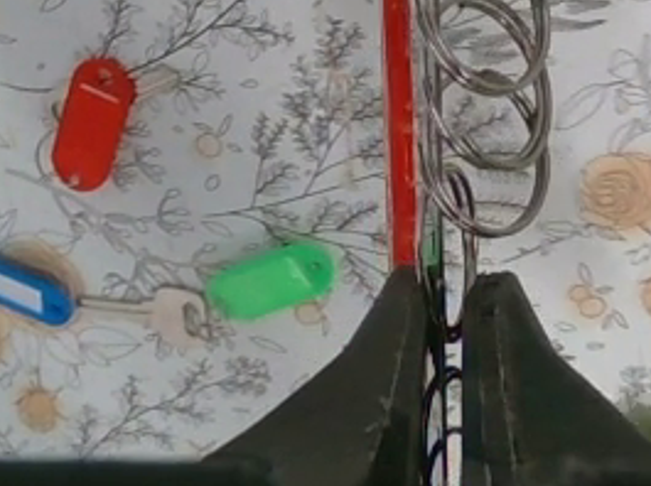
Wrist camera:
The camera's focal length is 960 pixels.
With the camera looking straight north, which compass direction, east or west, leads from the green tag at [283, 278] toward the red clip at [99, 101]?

west

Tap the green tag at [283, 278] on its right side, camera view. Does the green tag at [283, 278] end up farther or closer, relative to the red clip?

closer

